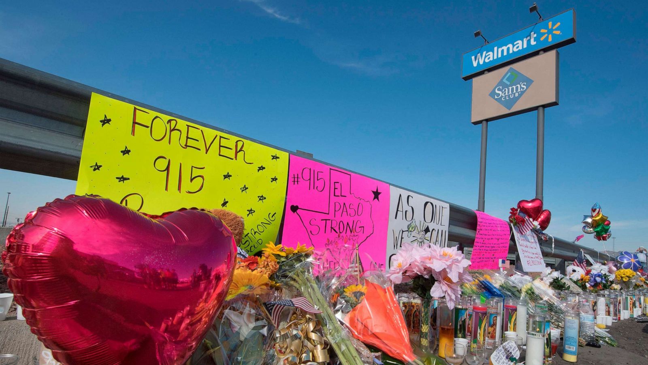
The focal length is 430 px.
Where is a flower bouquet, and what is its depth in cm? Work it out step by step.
Pixel: (431, 276)
Endpoints: (402, 245), (455, 302)
Size in the image = sqrt((455 - 402)^2 + (302 - 245)^2) = 78 px
Real size ≈ 33.0 cm
Distance from the camera = focal length * real size / size in the image = 430 * 33.0 / 78 = 181.9 cm
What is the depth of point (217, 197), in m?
1.540
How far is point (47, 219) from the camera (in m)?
0.797
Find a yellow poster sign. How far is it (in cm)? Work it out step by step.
Pixel: (181, 167)
Endpoints: (84, 138), (284, 198)
Size in the image = sqrt((284 - 84)^2 + (198 - 138)^2) = 209 px
Real size ≈ 71.0 cm
Distance from the camera = focal length * real size / size in the image = 430 * 71.0 / 209 = 146.1 cm
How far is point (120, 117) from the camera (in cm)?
133.2
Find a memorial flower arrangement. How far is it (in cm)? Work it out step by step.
Pixel: (374, 314)
Endpoints: (345, 277), (417, 364)
Size in the image = sqrt((417 - 345)^2 + (364 - 277)^2) = 113 px
Real size ≈ 41.3 cm
Distance from the camera = focal length * real size / size in the image = 430 * 41.3 / 113 = 157.2 cm
